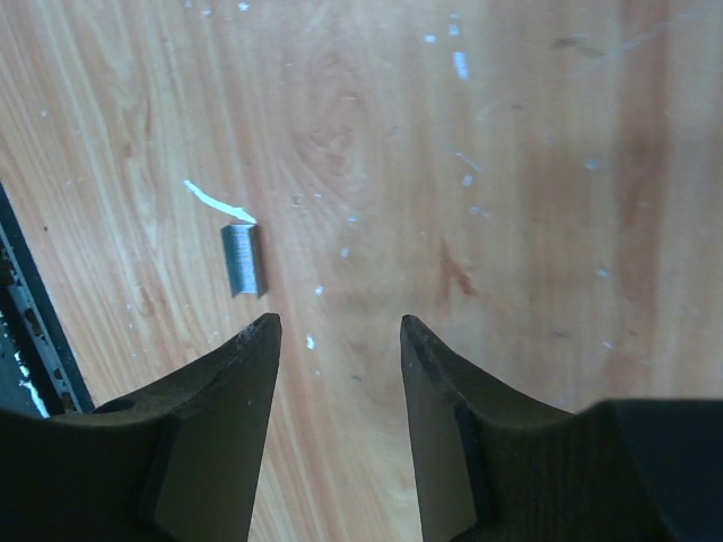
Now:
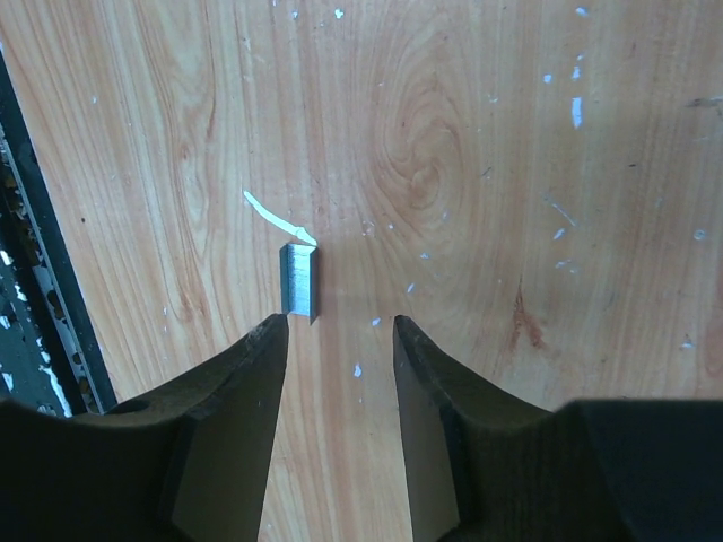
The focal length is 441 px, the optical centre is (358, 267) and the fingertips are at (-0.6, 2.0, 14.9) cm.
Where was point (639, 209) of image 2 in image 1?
[533, 147]
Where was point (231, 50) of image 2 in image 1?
[157, 51]
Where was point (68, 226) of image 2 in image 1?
[33, 237]
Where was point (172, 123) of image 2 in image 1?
[114, 126]
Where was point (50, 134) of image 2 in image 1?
[9, 152]
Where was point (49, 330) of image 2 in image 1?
[27, 346]
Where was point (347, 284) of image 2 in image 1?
[287, 256]
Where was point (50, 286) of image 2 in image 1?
[26, 304]
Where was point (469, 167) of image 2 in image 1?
[377, 129]
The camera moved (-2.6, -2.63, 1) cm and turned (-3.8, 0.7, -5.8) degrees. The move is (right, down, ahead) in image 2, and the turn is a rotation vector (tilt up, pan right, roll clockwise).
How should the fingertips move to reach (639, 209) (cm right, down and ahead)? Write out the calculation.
Match in image 1: (533, 147)
Lens distortion: small
With the camera's turn undone = (533, 147) rotated by (3.8, -0.7, 5.8) degrees = (543, 134)
Disparity in x = 543 − 639 = -96 px
Pixels from centre = 543 − 358 = 185 px
Depth = (focal length × move right − pixels from centre × move ahead) ÷ disparity = (441 × (-2.6) − 185 × 1) ÷ (-96) = (-1146.6 − 185) ÷ (-96) = -1331.6 ÷ (-96) = 13.9 cm
Right of the camera ≈ 9.0 cm
Down from the camera ≈ -1.9 cm
From the fingertips = (right, down, depth) − fingertips = (9.0, -1.9, 13.9) − (-0.6, 2.0, 14.9) = (9.6, -3.9, -1.0) cm
If I closed now, would that point be between the fingertips? no
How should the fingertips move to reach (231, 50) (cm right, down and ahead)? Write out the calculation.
Match in image 1: (157, 51)
Lens distortion: small
With the camera's turn undone = (157, 51) rotated by (3.8, -0.7, 5.8) degrees = (168, -9)
Disparity in x = 168 − 231 = -63 px
Pixels from centre = 168 − 358 = -190 px
Depth = (focal length × move right − pixels from centre × move ahead) ÷ disparity = (441 × (-2.6) − (-190) × 1) ÷ (-63) = (-1146.6 − (-190)) ÷ (-63) = -956.6 ÷ (-63) = 15.2 cm
Right of the camera = (x − centre x) × depth ÷ focal length = (231 − 358) × 15.2 ÷ 441 = -4.4 cm
Down from the camera = (y − centre y) × depth ÷ focal length = (50 − 267) × 15.2 ÷ 441 = -7.5 cm
From the fingertips = (right, down, depth) − fingertips = (-4.4, -7.5, 15.2) − (-0.6, 2.0, 14.9) = (-3.8, -9.5, 0.3) cm
If I closed now, would that point be between the fingertips? no
